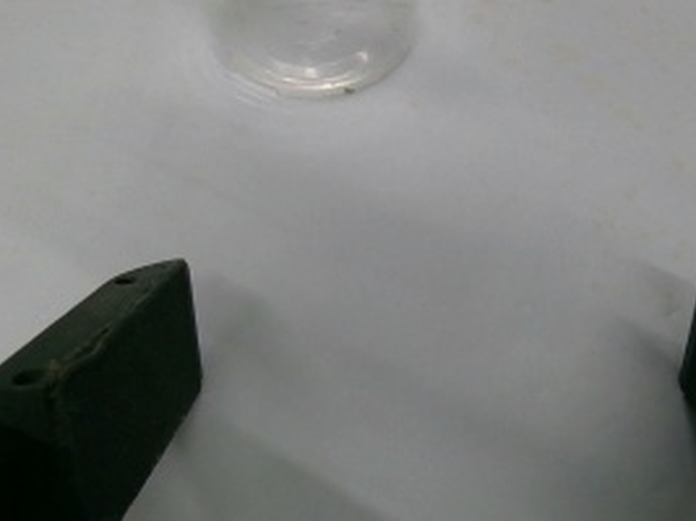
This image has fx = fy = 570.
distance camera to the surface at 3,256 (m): 0.115
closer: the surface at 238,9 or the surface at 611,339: surface at 611,339
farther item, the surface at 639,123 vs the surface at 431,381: surface at 639,123
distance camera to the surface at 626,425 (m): 0.092
